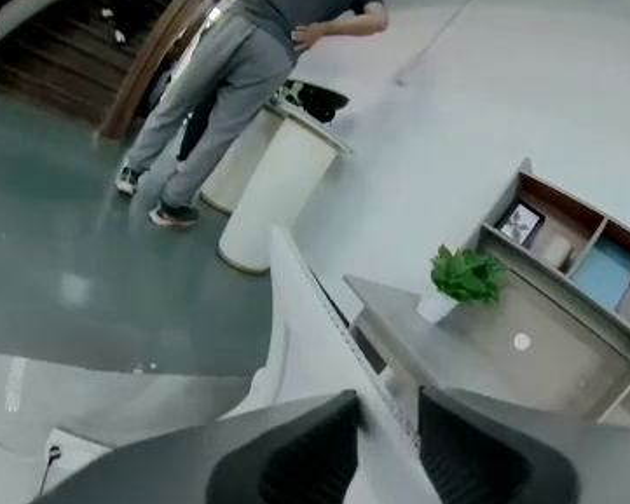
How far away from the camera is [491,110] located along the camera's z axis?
2.816ft

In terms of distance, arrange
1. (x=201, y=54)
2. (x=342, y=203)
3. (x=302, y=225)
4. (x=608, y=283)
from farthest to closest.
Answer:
(x=302, y=225), (x=342, y=203), (x=201, y=54), (x=608, y=283)

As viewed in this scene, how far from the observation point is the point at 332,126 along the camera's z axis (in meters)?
1.695

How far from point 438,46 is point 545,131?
0.916 meters

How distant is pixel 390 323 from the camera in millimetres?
528

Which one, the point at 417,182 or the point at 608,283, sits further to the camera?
the point at 417,182

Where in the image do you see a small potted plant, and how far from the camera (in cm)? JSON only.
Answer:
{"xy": [465, 274], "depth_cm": 61.5}

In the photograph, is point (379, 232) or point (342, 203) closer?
point (379, 232)

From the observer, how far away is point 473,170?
874 mm

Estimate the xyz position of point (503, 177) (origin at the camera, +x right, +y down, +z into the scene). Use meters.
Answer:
(0.669, -0.285, 0.776)

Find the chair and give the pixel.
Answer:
(313, 314)

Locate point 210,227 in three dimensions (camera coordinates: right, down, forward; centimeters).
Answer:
(-57.1, -13.2, 144.6)

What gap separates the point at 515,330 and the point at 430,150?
0.835m

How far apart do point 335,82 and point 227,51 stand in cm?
120.3

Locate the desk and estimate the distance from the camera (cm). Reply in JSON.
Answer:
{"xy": [522, 354], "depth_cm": 58.7}

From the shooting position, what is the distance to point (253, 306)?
107.0 centimetres

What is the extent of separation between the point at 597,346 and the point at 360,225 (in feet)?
3.497

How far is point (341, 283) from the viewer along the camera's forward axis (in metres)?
1.277

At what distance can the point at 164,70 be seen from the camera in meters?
2.386

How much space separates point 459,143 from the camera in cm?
94.5
